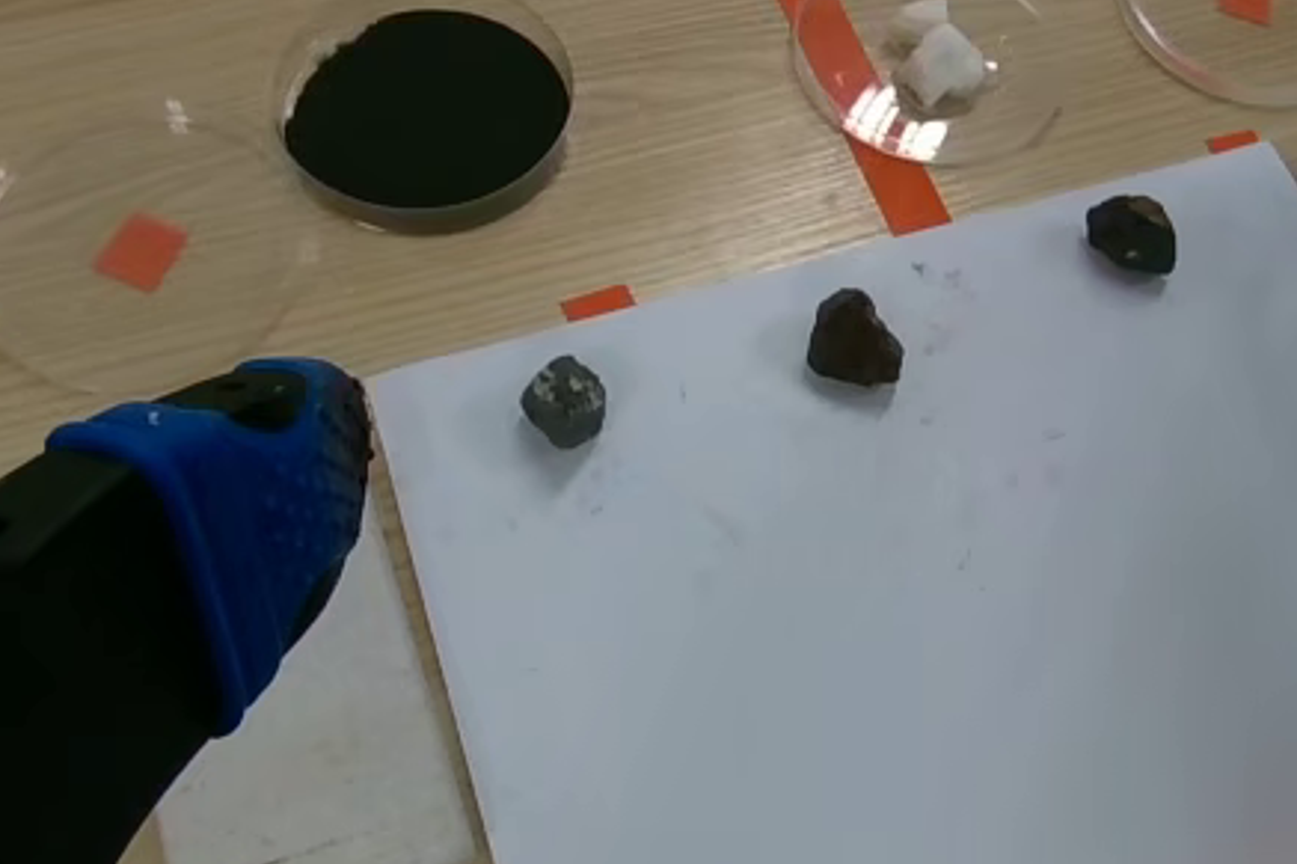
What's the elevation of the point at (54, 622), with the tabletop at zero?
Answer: approx. 0.211 meters
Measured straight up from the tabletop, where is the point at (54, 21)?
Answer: approx. 0.000 meters
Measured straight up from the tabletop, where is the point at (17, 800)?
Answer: approx. 0.209 meters
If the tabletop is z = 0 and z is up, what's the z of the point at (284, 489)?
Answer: approx. 0.195 meters
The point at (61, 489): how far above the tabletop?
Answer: approx. 0.210 meters
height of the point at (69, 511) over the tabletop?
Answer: approx. 0.213 meters
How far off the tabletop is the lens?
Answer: approx. 0.287 meters
